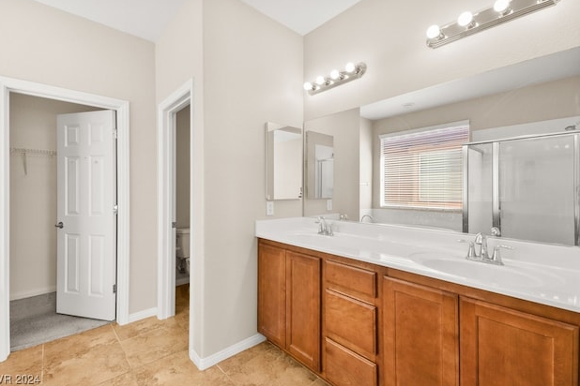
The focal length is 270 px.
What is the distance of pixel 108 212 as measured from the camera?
2.56 metres

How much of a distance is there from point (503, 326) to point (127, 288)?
111 inches

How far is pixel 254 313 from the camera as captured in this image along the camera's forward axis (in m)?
2.24

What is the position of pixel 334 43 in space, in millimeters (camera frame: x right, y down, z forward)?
(375, -1263, 2304)

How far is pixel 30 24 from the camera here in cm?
209

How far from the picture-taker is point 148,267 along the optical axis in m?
2.70

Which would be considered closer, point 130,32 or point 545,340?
point 545,340

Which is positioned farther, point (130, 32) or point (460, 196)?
point (130, 32)

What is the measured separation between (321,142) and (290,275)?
1.19m

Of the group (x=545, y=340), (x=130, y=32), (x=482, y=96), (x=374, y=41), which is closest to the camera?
(x=545, y=340)

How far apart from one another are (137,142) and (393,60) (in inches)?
92.4

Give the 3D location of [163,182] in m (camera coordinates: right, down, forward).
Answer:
(-1.20, -0.10, 2.58)

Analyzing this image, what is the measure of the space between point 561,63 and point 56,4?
3379 mm

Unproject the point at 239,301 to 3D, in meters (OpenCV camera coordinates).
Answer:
(-0.39, 0.85, 2.14)

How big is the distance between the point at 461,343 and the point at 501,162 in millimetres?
957

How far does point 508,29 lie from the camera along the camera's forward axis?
145 cm

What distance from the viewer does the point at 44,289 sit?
284 cm

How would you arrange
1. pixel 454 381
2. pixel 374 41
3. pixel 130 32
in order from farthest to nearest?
1. pixel 130 32
2. pixel 374 41
3. pixel 454 381

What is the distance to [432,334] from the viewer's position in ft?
3.97

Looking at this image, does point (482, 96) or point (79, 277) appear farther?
point (79, 277)

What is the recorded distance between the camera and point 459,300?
44.7 inches

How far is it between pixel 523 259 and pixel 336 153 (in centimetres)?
139

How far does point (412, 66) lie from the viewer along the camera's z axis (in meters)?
1.82
